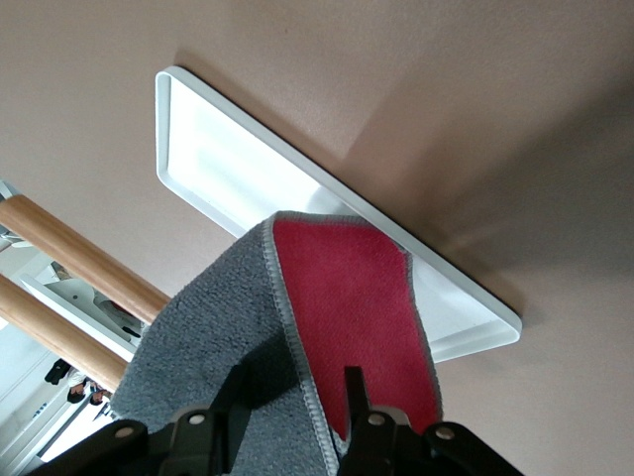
Q: Can you see the cloth? Reply YES or NO.
A: YES
